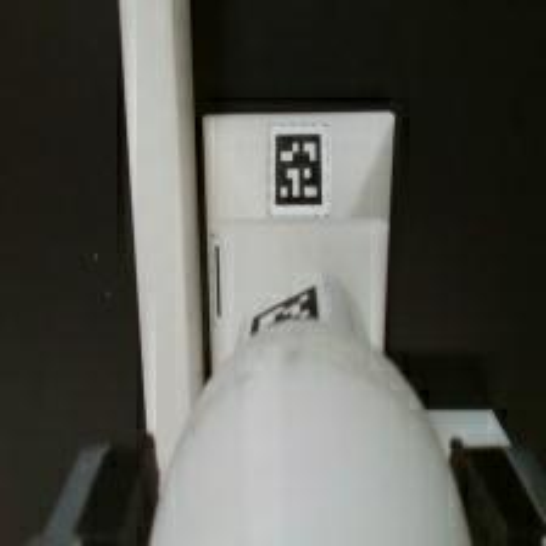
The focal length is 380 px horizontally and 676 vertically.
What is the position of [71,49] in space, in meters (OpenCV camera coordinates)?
(-0.095, -0.057, 0.179)

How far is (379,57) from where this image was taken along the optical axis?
0.578ft

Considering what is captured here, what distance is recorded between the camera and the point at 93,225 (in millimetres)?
192

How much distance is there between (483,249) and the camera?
7.45 inches

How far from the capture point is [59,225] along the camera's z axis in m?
0.193

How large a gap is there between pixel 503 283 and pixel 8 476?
272mm

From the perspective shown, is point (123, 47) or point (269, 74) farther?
point (269, 74)

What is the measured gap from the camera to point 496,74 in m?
0.176

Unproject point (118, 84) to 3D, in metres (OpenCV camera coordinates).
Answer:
(-0.074, -0.049, 0.181)

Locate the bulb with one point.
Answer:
[305,415]

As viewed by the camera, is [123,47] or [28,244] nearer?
[123,47]

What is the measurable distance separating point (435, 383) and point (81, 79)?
19.4 cm

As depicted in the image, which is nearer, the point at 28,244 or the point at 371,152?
the point at 371,152

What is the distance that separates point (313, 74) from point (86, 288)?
12.9 cm

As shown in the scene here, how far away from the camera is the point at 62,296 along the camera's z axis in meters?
0.199

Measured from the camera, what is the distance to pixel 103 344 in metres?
0.203

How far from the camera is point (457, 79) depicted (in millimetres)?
177

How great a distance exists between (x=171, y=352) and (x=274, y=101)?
0.262 ft
